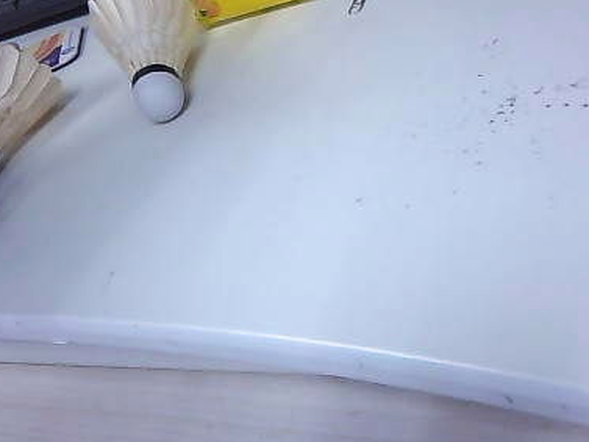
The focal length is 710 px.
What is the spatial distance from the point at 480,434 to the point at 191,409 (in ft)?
0.413

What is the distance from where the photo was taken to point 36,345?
322 millimetres

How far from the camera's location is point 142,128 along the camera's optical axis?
39.3 cm

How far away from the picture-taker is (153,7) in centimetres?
39.9

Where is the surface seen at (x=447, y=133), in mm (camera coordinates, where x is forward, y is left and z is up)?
(271, -59, 34)

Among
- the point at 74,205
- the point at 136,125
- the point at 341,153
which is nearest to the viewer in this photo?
the point at 341,153

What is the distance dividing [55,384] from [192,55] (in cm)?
20.6

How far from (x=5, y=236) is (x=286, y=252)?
17.9cm

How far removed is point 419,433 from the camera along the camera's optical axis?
0.828 feet

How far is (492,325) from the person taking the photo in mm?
201

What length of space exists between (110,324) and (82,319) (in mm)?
16

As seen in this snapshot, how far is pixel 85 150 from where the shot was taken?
0.405m

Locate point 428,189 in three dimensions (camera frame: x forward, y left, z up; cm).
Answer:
(25.3, -4.8, 1.1)

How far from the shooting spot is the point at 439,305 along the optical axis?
0.214 meters

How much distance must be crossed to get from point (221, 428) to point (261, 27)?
0.239 metres

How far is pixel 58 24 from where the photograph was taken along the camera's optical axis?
60.3 cm

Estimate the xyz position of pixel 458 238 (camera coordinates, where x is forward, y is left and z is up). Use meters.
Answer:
(0.230, -0.053, -0.006)

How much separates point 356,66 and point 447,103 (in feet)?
0.224

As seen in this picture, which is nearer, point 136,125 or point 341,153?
point 341,153

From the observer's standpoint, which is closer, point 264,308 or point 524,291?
point 524,291

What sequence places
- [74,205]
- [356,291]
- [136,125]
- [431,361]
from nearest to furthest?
[431,361] < [356,291] < [74,205] < [136,125]

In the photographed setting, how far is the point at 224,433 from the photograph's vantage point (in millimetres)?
292
